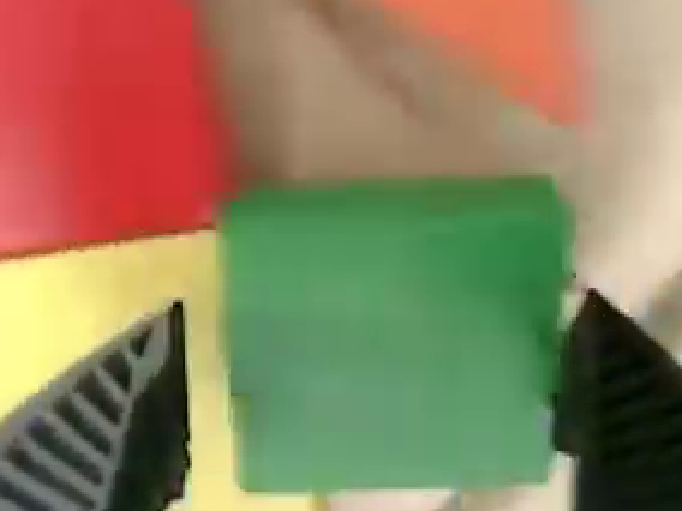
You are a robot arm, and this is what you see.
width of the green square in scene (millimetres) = 37
